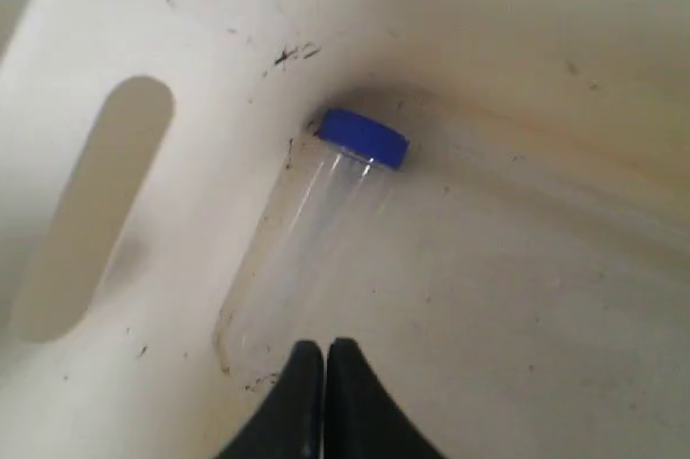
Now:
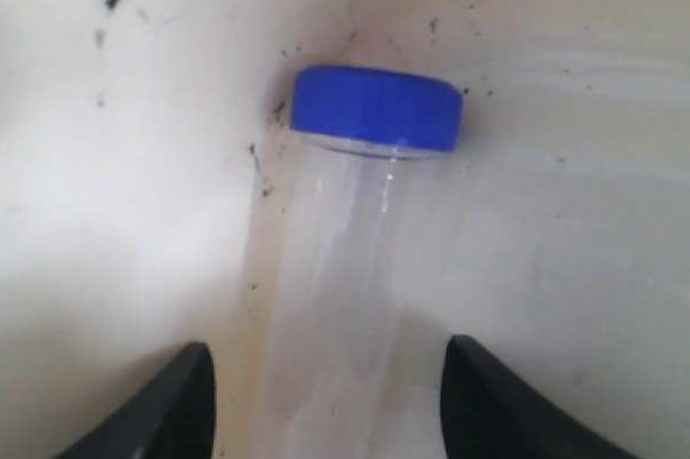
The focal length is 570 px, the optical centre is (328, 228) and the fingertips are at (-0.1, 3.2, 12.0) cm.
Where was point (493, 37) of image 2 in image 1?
[430, 117]
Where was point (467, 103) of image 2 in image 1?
[412, 145]
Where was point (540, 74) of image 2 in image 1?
[446, 144]
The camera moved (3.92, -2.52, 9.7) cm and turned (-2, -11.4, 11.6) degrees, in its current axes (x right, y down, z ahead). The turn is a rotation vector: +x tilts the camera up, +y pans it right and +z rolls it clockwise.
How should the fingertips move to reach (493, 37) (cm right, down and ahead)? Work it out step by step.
Same point in image 1: (430, 117)
Lens distortion: small
With the camera's turn undone = (430, 117) rotated by (2, 11.4, -11.6) degrees = (525, 58)
Disparity in x = 525 - 493 = 32 px
Pixels from centre = 525 - 328 = 197 px
Depth = (focal length × move right - pixels from centre × move ahead) / disparity = (570 × 3.92 - 197 × 9.7) / 32 = (2234.4 - 1910.9) / 32 = 323.5 / 32 = 10.1 cm
Right of the camera = (x - centre x) × depth / focal length = (493 - 328) × 10.1 / 570 = 2.9 cm
Down from the camera = (y - centre y) × depth / focal length = (37 - 228) × 10.1 / 570 = -3.4 cm
From the fingertips = (right, down, depth) - fingertips = (2.9, -3.4, 10.1) - (-0.1, 3.2, 12.0) = (3.0, -6.6, -1.9) cm
Between the fingers? no
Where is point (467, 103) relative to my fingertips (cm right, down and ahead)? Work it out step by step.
Same point in image 1: (412, 145)
Lens distortion: small
With the camera's turn undone = (412, 145) rotated by (2, 11.4, -11.6) degrees = (511, 92)
Disparity in x = 511 - 467 = 44 px
Pixels from centre = 511 - 328 = 183 px
Depth = (focal length × move right - pixels from centre × move ahead) / disparity = (570 × 3.92 - 183 × 9.7) / 44 = (2234.4 - 1775.1) / 44 = 459.3 / 44 = 10.4 cm
Right of the camera = (x - centre x) × depth / focal length = (467 - 328) × 10.4 / 570 = 2.5 cm
Down from the camera = (y - centre y) × depth / focal length = (103 - 228) × 10.4 / 570 = -2.3 cm
From the fingertips = (right, down, depth) - fingertips = (2.5, -2.3, 10.4) - (-0.1, 3.2, 12.0) = (2.6, -5.5, -1.6) cm
Between the fingers? no
